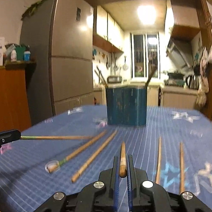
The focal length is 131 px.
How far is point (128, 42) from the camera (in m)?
3.070
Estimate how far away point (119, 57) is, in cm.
325.6
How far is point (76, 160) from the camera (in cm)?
26.9
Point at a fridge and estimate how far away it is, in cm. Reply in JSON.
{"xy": [67, 50], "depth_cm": 86.9}
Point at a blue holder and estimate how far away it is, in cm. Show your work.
Pixel: (127, 107)
Opposite edges: (125, 125), (126, 84)
Size in the image = √((126 − 125)² + (125 − 84)²) = 41 px
Physical size ≈ 14.3 cm
Distance from the camera = focal length × physical size ÷ size in the image = 131 × 14.3 ÷ 41 = 45.7 cm
